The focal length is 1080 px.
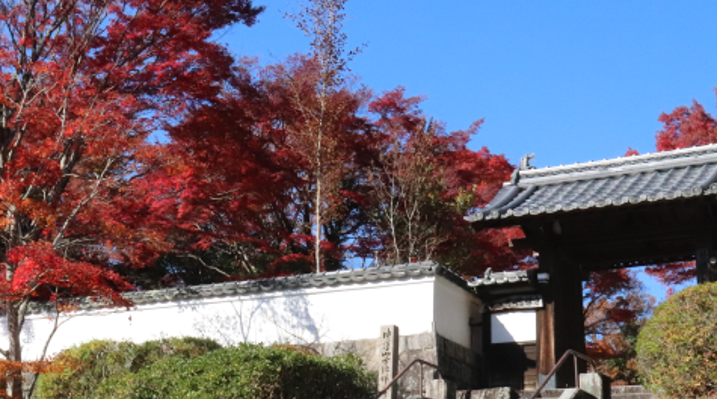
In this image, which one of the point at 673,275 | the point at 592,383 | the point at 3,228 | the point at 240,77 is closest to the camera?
the point at 592,383

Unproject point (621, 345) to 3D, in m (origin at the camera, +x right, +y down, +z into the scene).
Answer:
(5.98, 3.32, 25.11)

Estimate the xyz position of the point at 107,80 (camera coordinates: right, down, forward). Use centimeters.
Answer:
(-442, -209, 1871)

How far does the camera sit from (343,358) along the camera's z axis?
48.4 feet

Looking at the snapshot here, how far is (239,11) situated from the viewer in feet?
67.8

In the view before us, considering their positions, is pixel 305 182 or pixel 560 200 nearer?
pixel 560 200

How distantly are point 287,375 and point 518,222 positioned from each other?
6.45 m

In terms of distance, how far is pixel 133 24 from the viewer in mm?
18784

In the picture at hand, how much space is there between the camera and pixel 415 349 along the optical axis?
17650mm

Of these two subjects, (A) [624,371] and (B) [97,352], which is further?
(A) [624,371]

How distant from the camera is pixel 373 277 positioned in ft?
60.0

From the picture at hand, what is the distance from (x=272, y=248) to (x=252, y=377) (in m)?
11.3

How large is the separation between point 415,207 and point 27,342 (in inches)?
317

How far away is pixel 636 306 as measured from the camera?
28898 mm

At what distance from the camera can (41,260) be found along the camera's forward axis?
1583 cm

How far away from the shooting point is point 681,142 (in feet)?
96.2

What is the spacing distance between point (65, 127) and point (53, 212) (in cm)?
163

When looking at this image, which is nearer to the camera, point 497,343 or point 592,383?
point 592,383

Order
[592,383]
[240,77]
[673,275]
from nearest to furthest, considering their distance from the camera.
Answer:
[592,383] < [240,77] < [673,275]

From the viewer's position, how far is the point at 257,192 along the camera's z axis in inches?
870

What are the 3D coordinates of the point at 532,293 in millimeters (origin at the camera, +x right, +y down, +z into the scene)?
(2968, 1617, 18746)

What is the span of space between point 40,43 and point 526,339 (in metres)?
10.0

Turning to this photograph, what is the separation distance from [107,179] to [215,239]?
4.46 metres
